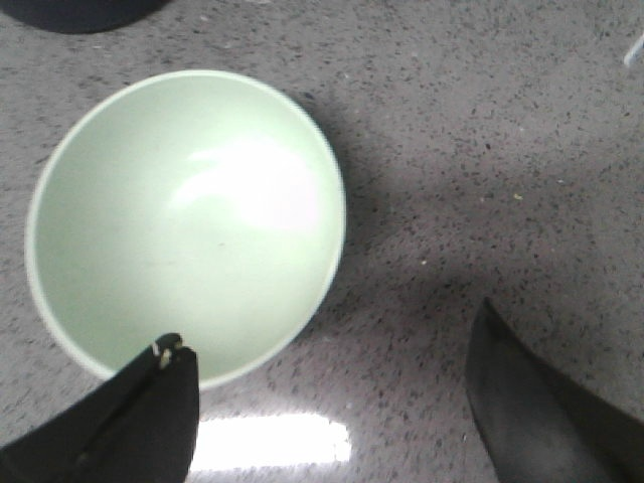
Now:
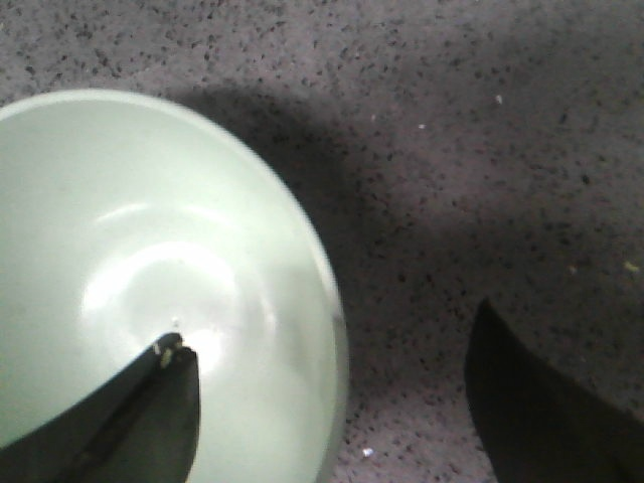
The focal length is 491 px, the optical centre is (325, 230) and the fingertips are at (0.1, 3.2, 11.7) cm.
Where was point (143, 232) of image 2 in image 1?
[207, 171]
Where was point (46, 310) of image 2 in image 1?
[131, 232]
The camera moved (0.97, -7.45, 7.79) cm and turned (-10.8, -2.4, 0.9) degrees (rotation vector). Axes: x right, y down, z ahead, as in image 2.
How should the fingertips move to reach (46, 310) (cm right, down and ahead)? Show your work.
Match in image 1: (131, 232)
Lens distortion: small
Without the rotation = (131, 232) rotated by (10.8, 2.4, -0.9) degrees = (151, 142)
Disparity in y = 142 - 310 = -168 px
Pixels from centre = 142 - 230 = -88 px
Depth = (focal length * move down - pixels from centre * move ahead) / disparity = (491 * (-7.45) - (-88) * 7.79) / (-168) = (-3657.95 - (-685.52)) / (-168) = -2972.43 / (-168) = 17.7 cm
Right of the camera ~ -9.9 cm
Down from the camera ~ 2.8 cm
Offset = (right, down, depth) - fingertips = (-9.9, 2.8, 17.7) - (0.1, 3.2, 11.7) = (-10.0, -0.4, 6.0) cm
Is that point where the fingertips would close? no
